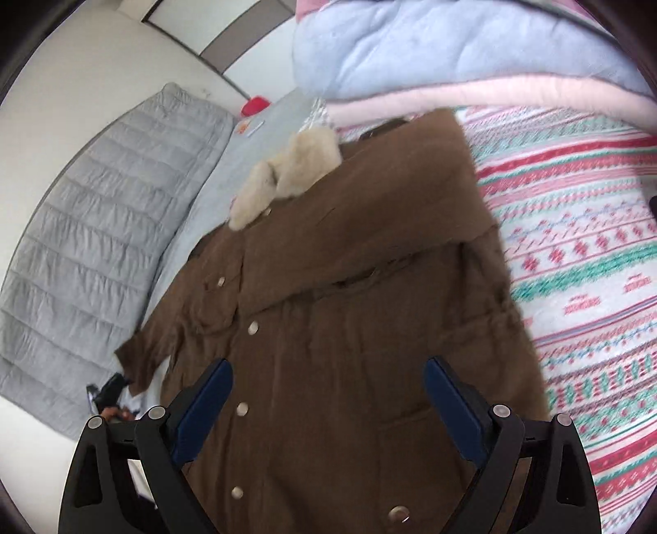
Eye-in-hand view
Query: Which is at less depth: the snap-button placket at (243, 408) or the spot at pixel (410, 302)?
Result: It looks like the spot at pixel (410, 302) is nearer.
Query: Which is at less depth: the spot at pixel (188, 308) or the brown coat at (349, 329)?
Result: It looks like the brown coat at (349, 329) is nearer.
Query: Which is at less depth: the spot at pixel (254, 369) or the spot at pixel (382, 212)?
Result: It looks like the spot at pixel (382, 212) is nearer.
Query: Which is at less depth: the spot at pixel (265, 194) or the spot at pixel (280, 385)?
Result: It looks like the spot at pixel (280, 385) is nearer.
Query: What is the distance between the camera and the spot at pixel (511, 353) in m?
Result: About 0.13 m from the camera.
